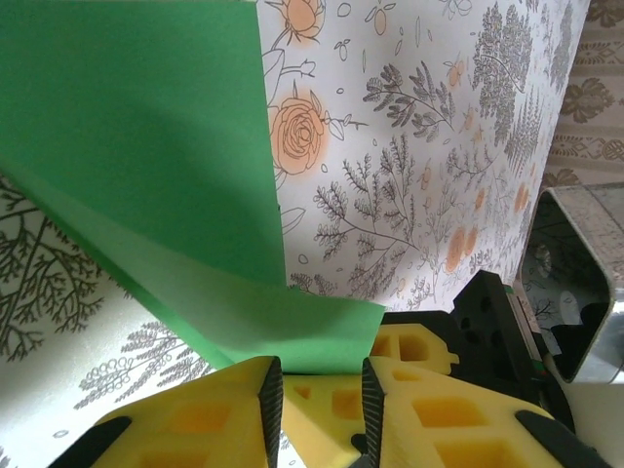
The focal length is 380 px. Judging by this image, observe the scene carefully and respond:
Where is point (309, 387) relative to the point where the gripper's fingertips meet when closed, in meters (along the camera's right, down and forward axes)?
(-0.004, 0.017, 0.034)

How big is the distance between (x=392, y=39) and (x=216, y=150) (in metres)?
0.104

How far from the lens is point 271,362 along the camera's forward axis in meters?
0.086

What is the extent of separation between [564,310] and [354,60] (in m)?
0.113

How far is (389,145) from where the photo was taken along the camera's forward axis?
0.608 ft

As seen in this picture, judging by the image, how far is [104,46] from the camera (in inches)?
3.13

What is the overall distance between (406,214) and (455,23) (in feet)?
0.358

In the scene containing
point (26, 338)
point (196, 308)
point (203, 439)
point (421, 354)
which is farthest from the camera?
point (421, 354)

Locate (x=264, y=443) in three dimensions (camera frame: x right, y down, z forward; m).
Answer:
(-0.011, 0.043, 0.078)

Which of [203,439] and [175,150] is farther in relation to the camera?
[175,150]

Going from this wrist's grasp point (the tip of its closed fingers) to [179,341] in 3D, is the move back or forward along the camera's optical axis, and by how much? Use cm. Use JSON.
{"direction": "forward", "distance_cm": 2.1}

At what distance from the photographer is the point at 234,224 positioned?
4.68 inches

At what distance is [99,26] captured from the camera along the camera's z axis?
0.256 feet

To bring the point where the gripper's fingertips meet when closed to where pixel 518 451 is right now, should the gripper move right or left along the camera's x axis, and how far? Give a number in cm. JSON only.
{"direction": "right", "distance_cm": 2.8}

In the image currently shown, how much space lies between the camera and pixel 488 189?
1.144 ft

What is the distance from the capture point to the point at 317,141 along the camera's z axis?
0.466 ft

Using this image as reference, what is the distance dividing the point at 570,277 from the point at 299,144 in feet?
0.306

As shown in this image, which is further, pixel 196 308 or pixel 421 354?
pixel 421 354

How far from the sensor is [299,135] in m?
0.134

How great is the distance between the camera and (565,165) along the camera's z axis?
23.66 inches

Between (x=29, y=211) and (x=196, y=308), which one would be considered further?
(x=196, y=308)

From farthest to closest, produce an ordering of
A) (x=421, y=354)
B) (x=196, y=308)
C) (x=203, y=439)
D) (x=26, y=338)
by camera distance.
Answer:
(x=421, y=354) > (x=196, y=308) > (x=26, y=338) > (x=203, y=439)

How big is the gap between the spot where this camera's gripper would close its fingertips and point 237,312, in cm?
3.4

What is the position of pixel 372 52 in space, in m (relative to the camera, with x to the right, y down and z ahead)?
(0.024, -0.075, 0.155)

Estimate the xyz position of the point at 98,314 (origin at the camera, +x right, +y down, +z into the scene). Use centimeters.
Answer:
(-5.4, 2.0, 9.3)

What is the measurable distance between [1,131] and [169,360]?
7.3 centimetres

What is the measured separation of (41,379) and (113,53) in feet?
0.247
